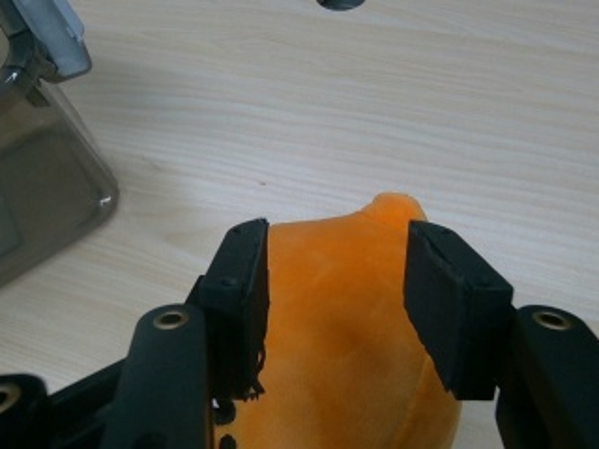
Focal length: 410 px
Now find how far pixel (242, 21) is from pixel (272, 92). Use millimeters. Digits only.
96
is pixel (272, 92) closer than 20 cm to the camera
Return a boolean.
false
